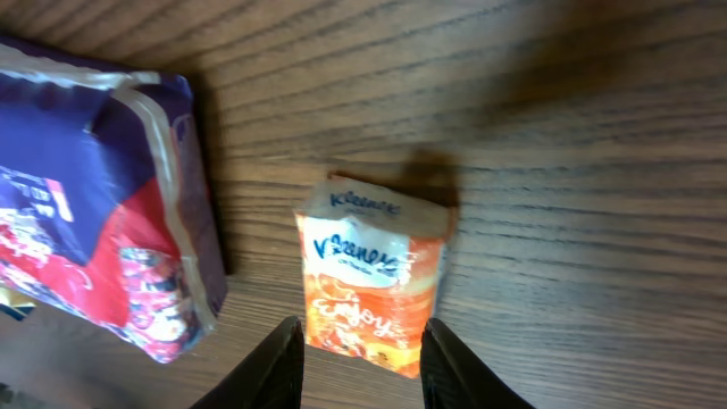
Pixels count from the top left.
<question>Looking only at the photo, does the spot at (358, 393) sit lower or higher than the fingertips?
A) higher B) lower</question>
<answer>B)</answer>
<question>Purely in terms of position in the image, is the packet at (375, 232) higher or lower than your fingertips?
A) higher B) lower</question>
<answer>A)</answer>
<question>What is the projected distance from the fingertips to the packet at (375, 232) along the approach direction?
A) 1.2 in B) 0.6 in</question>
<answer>A)</answer>
